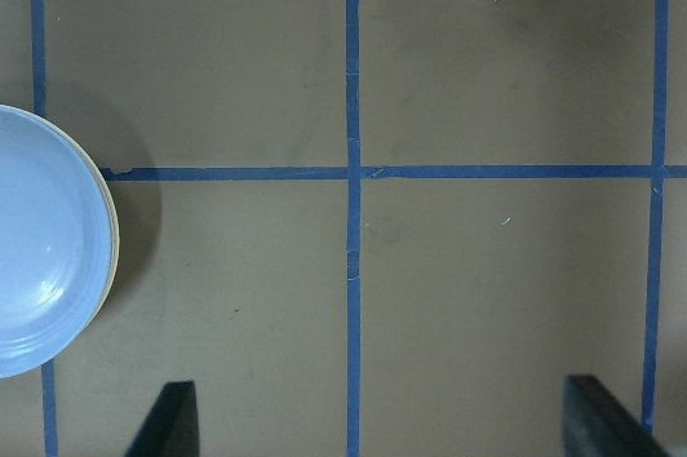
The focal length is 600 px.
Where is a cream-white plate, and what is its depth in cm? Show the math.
Pixel: (112, 236)
Edges: (17, 109), (17, 375)
Apparent span = 375 - 109 = 266 px
True span ≈ 20.1 cm
Distance = focal length · true span / apparent span = 600 · 20.1 / 266 = 45.3 cm
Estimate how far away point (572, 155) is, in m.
0.470
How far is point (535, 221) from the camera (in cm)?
47.2
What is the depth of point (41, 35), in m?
0.468
